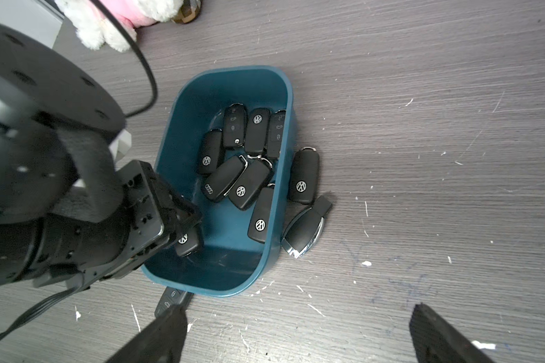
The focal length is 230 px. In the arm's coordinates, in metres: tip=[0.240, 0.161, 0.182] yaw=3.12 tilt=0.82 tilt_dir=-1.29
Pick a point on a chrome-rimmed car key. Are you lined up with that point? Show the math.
Chrome-rimmed car key: at (254, 178)
Going straight down, the gripper lands at: (354, 282)
Offset right in the picture: about -0.118 m
Offset up in the picture: about 0.112 m
Picture right, in the arm's axes = (cos(yaw), sin(yaw)) = (cos(3.12), sin(3.12)) = (-1.000, 0.022)
Picture up, in the arm's axes = (-sin(yaw), cos(yaw)) = (-0.022, -1.000)
Move = offset right * picture right + offset up * picture up = -0.118 * (-1.000, 0.022) + 0.112 * (-0.022, -1.000) = (0.116, -0.115) m
Target = tip + move = (0.240, 0.161) + (0.116, -0.115) = (0.356, 0.046) m
Length of the move = sqrt(0.116^2 + (-0.115)^2) = 0.163 m
Lined up (within 0.02 m)? 0.163 >= 0.02, so no
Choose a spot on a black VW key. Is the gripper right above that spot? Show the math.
Black VW key: at (258, 118)
Going straight down, the gripper lands at: (354, 282)
Offset right in the picture: about -0.116 m
Offset up in the picture: about 0.192 m
Picture right, in the arm's axes = (cos(yaw), sin(yaw)) = (cos(3.12), sin(3.12)) = (-1.000, 0.022)
Picture up, in the arm's axes = (-sin(yaw), cos(yaw)) = (-0.022, -1.000)
Move = offset right * picture right + offset up * picture up = -0.116 * (-1.000, 0.022) + 0.192 * (-0.022, -1.000) = (0.112, -0.195) m
Target = tip + move = (0.240, 0.161) + (0.112, -0.195) = (0.352, -0.034) m
Length of the move = sqrt(0.112^2 + (-0.195)^2) = 0.225 m
Lined up (within 0.02 m)? 0.225 >= 0.02, so no
